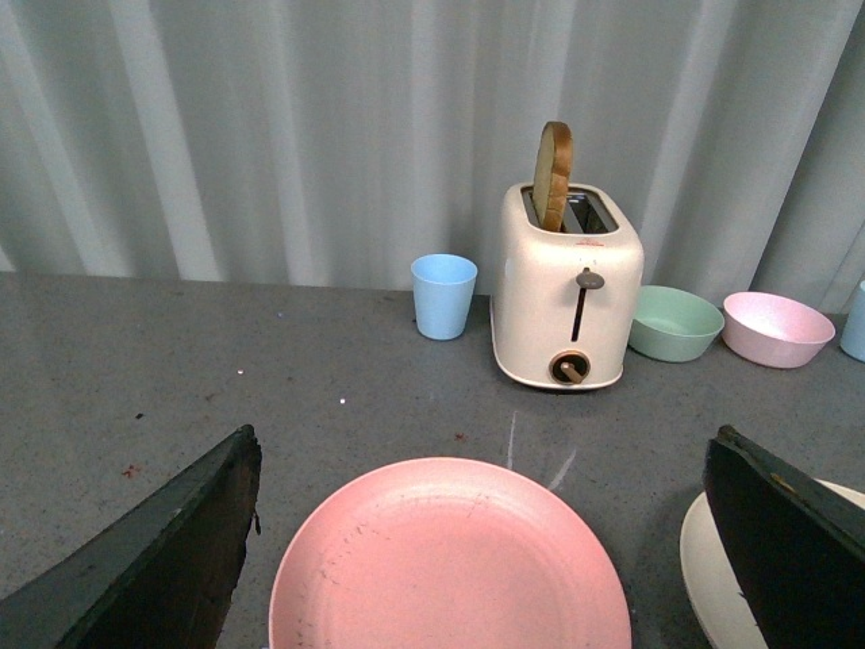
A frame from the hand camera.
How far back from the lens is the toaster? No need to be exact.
The distance between the lens and the toaster is 0.50m.
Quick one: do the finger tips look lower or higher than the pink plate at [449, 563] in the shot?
The finger tips are higher in the shot.
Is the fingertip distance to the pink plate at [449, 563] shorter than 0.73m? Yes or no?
yes
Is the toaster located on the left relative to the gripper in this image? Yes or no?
no
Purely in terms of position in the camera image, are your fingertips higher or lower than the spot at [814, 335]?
In the camera image, the fingertips appear lower than the spot at [814, 335].
